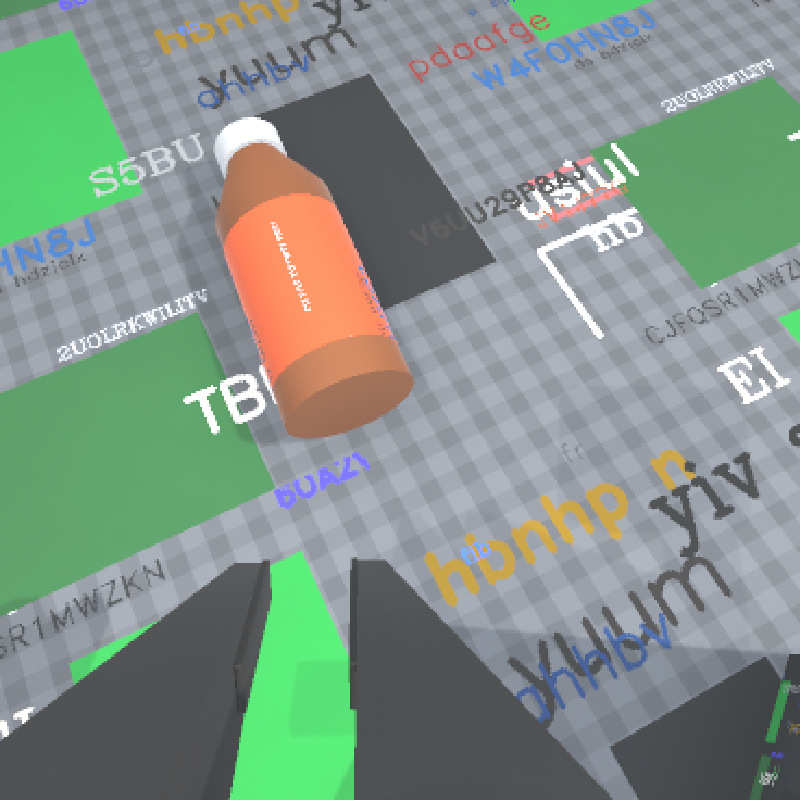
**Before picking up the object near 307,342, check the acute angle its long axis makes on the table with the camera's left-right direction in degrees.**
68

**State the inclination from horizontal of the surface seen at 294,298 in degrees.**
16

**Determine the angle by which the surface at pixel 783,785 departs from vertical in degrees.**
0

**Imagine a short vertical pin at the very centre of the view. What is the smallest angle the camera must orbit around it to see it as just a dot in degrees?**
23

